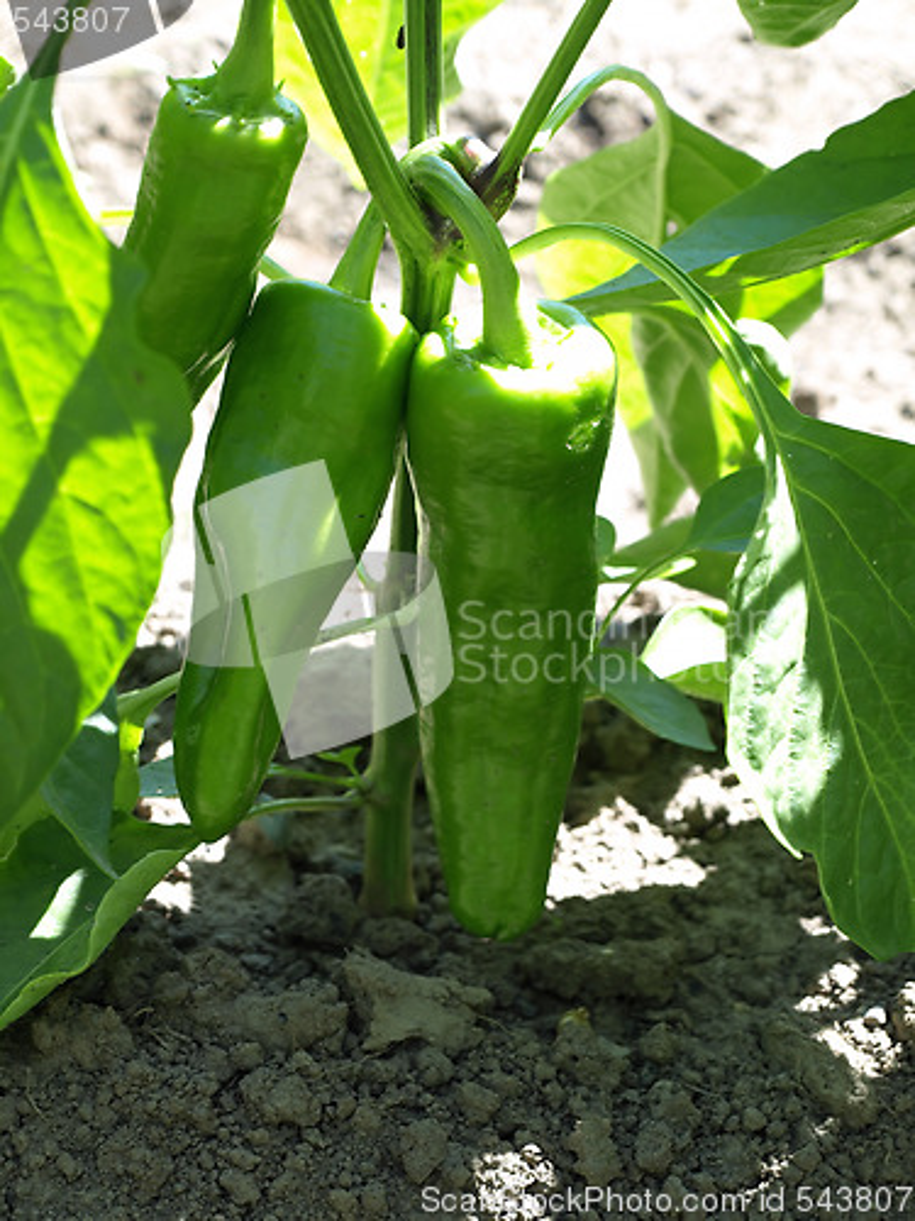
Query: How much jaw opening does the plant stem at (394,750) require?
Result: ~11 millimetres
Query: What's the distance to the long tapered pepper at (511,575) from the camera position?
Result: ~514 millimetres
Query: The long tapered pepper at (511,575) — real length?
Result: ~161 millimetres
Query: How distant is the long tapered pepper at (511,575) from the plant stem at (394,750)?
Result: ~90 millimetres
